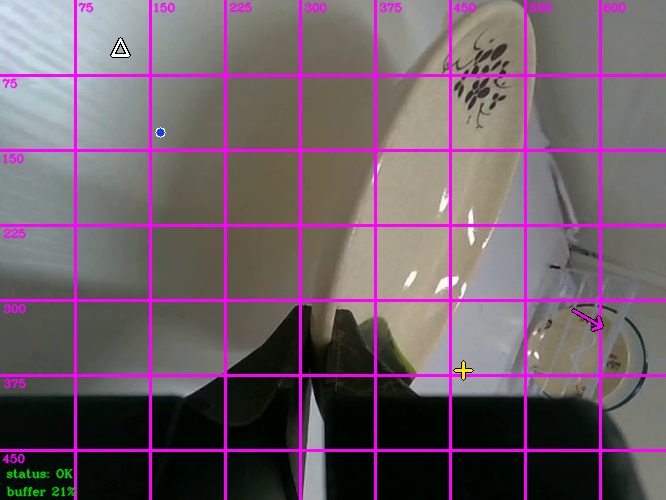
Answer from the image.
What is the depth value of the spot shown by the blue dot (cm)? around 12.6 centimeters
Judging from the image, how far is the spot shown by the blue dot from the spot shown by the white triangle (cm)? around 2.2 centimeters
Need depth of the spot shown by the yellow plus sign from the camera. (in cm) around 48.6 centimeters
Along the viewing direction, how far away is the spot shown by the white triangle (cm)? around 11.1 centimeters
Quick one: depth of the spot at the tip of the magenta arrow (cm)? around 70.1 centimeters
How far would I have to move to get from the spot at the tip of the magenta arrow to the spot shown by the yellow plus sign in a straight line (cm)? around 34.8 centimeters
